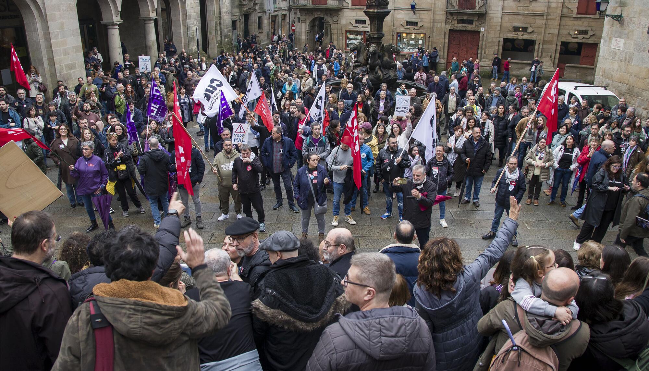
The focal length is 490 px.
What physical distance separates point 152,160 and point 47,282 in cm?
557

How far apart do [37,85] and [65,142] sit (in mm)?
7129

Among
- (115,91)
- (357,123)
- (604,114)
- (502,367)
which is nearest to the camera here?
(502,367)

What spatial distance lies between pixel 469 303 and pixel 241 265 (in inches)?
91.0

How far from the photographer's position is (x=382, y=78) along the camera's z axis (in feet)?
53.6

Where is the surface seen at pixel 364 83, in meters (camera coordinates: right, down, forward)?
(1.28, -3.23, 15.51)

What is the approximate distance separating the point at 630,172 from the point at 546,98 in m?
2.07

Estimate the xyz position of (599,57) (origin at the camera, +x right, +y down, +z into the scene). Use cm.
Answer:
(1009, -468, 1788)

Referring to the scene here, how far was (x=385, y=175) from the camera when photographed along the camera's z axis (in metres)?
9.12

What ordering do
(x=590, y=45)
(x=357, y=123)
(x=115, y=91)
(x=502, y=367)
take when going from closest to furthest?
(x=502, y=367) < (x=357, y=123) < (x=115, y=91) < (x=590, y=45)

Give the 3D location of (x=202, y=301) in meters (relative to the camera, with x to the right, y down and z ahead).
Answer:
(-0.66, 0.63, 2.67)

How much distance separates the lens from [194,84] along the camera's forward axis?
16875 mm

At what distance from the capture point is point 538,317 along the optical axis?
303 centimetres

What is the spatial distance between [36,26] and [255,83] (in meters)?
9.65

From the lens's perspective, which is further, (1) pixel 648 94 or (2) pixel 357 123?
(1) pixel 648 94

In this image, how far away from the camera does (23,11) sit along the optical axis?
52.5 ft

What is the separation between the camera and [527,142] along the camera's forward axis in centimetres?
1159

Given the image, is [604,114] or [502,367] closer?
[502,367]

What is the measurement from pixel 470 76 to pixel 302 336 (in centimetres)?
2270

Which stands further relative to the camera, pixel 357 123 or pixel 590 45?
pixel 590 45

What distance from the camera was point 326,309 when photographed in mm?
3135

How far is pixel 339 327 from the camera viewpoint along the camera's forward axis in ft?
8.51

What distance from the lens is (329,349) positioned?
2541 millimetres
